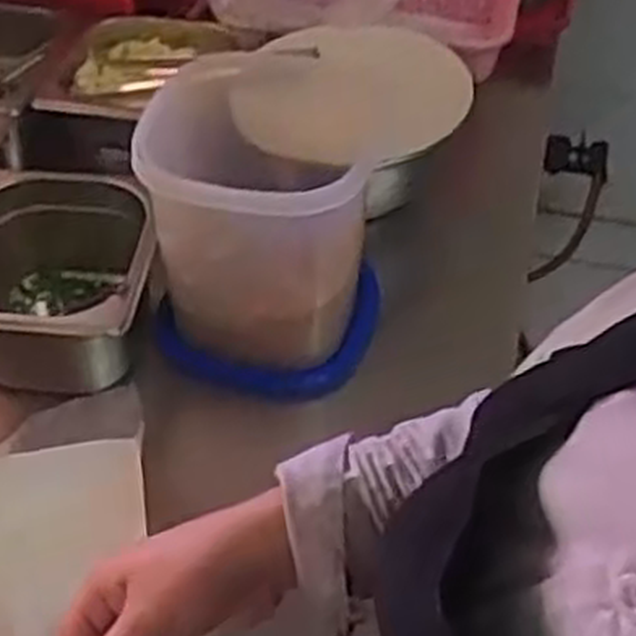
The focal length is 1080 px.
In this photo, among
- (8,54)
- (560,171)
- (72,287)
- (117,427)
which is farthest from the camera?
(560,171)

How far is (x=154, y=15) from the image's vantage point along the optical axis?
1.014m

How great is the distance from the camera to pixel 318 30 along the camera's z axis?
37.64 inches

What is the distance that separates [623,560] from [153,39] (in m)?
0.828

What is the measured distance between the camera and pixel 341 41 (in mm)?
929

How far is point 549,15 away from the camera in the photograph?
1.127 meters

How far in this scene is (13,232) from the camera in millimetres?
849

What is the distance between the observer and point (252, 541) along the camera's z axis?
53.9 cm

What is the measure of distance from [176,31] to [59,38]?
0.371ft

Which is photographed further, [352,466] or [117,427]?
[117,427]

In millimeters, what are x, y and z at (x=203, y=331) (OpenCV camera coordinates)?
(-86, 10, 805)

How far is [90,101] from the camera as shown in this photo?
0.917 metres

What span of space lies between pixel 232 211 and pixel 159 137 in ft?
0.286

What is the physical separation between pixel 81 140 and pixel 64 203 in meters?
0.096

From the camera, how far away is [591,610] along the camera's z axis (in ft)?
0.908

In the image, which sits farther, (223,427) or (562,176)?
(562,176)

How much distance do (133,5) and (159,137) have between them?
0.337m

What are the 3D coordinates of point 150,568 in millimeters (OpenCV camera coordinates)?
(-84, 125, 532)

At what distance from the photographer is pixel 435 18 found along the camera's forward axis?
107.6cm

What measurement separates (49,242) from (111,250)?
0.051 meters

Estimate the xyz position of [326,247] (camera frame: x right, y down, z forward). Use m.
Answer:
(0.005, -0.049, 0.758)

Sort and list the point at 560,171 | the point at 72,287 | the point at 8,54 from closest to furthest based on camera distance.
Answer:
1. the point at 72,287
2. the point at 8,54
3. the point at 560,171

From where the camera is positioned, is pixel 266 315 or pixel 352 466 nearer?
pixel 352 466
